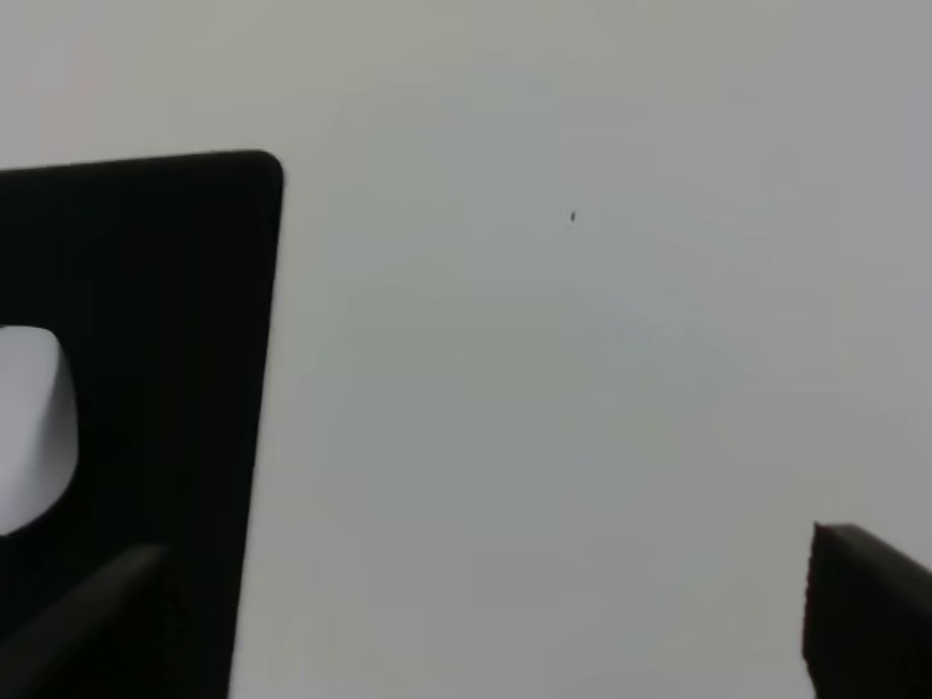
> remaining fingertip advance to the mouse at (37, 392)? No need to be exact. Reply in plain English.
Counting only the direction the gripper points, the mouse at (37, 392) is ahead of the jaw tips by 26 centimeters.
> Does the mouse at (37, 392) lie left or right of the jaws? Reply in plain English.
To bring the tool in line with the mouse at (37, 392), nudge it left.
